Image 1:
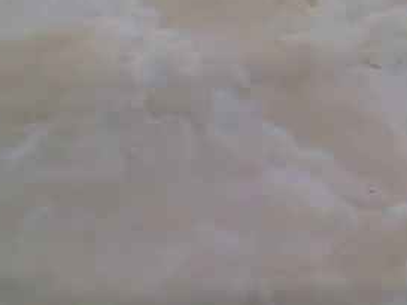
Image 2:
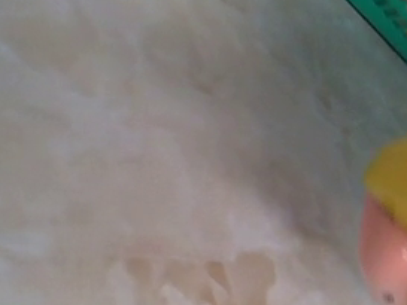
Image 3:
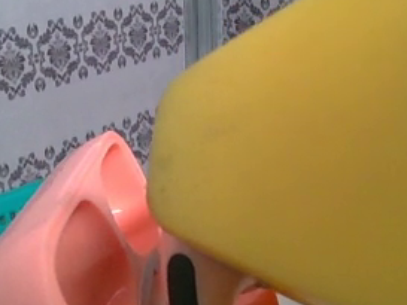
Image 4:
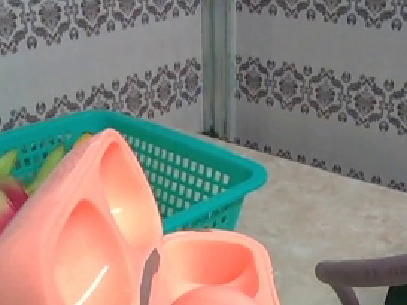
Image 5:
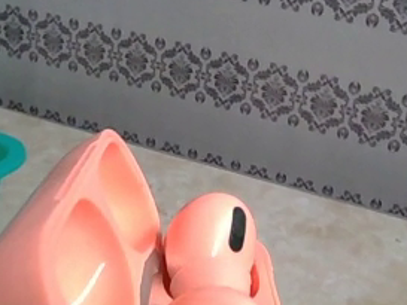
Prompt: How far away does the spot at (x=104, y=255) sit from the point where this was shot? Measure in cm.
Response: 7.2

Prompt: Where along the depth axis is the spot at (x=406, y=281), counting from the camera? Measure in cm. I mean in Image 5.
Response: 51.4

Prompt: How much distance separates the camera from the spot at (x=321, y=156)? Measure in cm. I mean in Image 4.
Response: 85.1

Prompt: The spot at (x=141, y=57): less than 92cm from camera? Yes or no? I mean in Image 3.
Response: Yes.

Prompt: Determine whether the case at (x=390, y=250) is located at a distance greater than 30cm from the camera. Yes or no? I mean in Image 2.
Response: No.

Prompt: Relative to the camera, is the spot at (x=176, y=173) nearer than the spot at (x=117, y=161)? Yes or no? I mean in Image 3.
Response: Yes.

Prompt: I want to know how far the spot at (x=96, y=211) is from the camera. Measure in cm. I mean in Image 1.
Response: 17.1

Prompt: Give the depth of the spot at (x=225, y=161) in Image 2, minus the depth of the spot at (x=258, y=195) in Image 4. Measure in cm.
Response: -46.1

